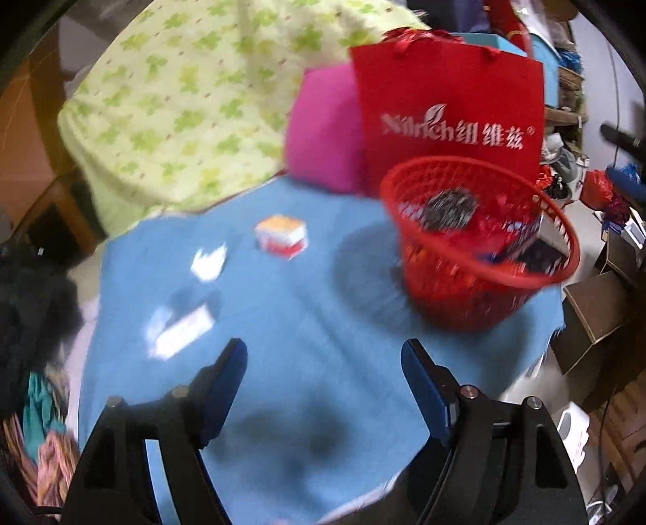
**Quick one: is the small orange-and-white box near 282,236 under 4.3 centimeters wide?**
No.

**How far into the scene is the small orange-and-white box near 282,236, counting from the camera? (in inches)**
15.2 inches.

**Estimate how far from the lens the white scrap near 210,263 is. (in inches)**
16.5 inches.

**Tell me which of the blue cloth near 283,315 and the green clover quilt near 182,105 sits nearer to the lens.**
The blue cloth.

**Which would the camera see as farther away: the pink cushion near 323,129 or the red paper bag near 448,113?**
The pink cushion.

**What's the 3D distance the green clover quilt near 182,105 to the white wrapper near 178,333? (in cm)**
94.0 centimeters.

